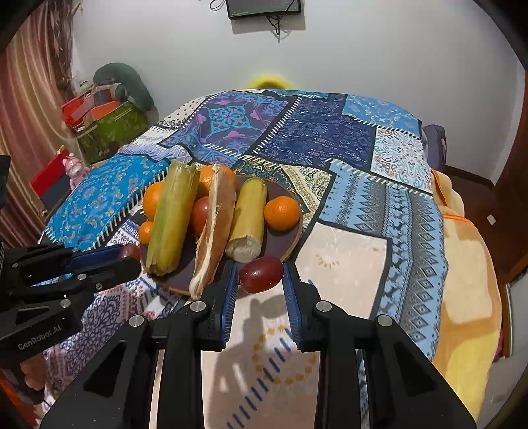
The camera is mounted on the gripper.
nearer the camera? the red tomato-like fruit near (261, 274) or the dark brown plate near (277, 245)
The red tomato-like fruit

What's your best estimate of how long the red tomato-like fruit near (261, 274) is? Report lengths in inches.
Roughly 1.1 in

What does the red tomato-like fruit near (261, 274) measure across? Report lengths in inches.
Roughly 0.7 in

